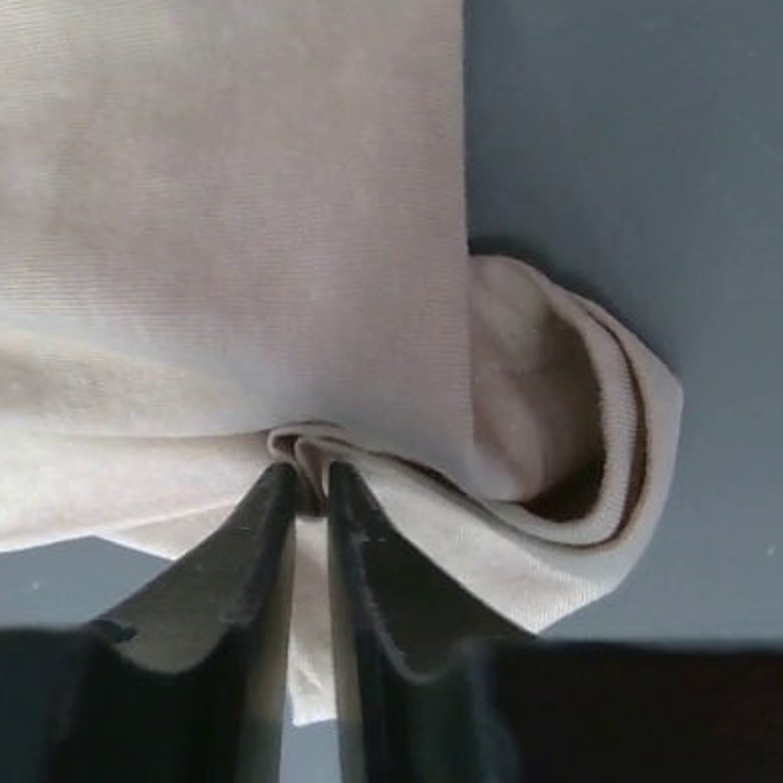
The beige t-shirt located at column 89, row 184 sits 6.5 centimeters from the gripper's fingertips.
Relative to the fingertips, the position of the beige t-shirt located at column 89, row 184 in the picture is higher.
